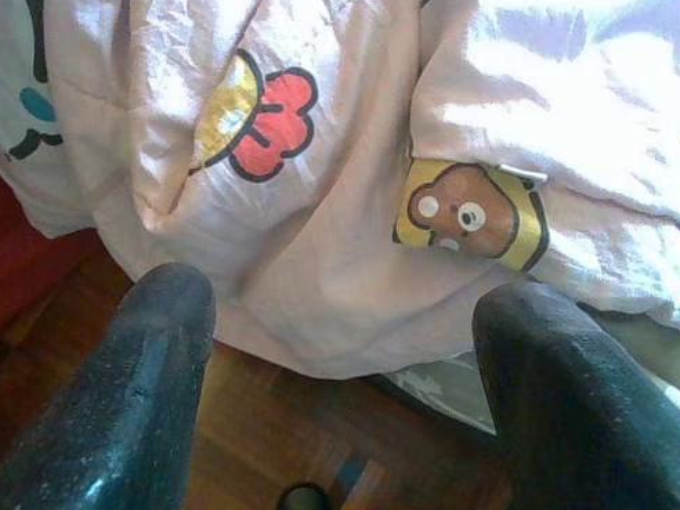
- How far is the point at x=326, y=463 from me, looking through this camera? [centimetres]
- approximately 64 centimetres
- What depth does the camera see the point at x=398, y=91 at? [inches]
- approximately 10 inches
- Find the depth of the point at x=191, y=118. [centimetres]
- approximately 27 centimetres
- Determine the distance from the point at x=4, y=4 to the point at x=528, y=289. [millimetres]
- approximately 321 millimetres
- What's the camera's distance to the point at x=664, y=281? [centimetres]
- approximately 24 centimetres
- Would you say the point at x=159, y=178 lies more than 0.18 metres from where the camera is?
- yes
